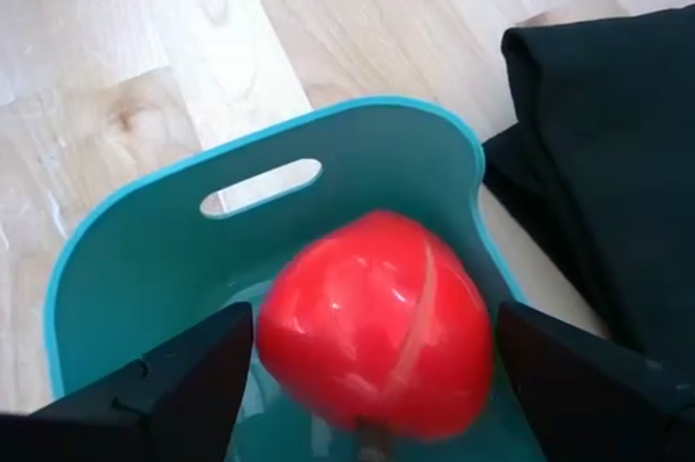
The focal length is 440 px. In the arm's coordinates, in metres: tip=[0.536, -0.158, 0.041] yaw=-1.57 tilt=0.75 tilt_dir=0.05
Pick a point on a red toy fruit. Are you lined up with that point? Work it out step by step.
Red toy fruit: pixel (377, 348)
Going straight down, the gripper lands at: (380, 325)
Error right in the image ≈ -0.002 m
Error up in the image ≈ -0.008 m
Image right, in the arm's axes = (cos(yaw), sin(yaw)) = (cos(-1.57), sin(-1.57)) = (0.001, -1.000)
Image up, in the arm's axes = (-sin(yaw), cos(yaw)) = (1.000, 0.001)
Move = error right * image right + error up * image up = -0.002 * (0.001, -1.000) + (-0.008) * (1.000, 0.001) = (-0.008, 0.002) m
New position = tip + move = (0.536, -0.158) + (-0.008, 0.002) = (0.528, -0.156) m
Length of the move = sqrt((-0.008)^2 + 0.002^2) = 0.008 m
Lined up (within 0.02 m)? 0.008 < 0.02, so yes
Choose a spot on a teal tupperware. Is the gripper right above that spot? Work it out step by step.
Teal tupperware: pixel (159, 264)
Going straight down, the gripper lands at: (380, 325)
Error right in the image ≈ -0.058 m
Error up in the image ≈ 0.017 m
Image right, in the arm's axes = (cos(yaw), sin(yaw)) = (cos(-1.57), sin(-1.57)) = (0.001, -1.000)
Image up, in the arm's axes = (-sin(yaw), cos(yaw)) = (1.000, 0.001)
Move = error right * image right + error up * image up = -0.058 * (0.001, -1.000) + 0.017 * (1.000, 0.001) = (0.017, 0.058) m
New position = tip + move = (0.536, -0.158) + (0.017, 0.058) = (0.553, -0.100) m
Length of the move = sqrt(0.017^2 + 0.058^2) = 0.060 m
Lined up (within 0.02 m)? 0.060 >= 0.02, so no
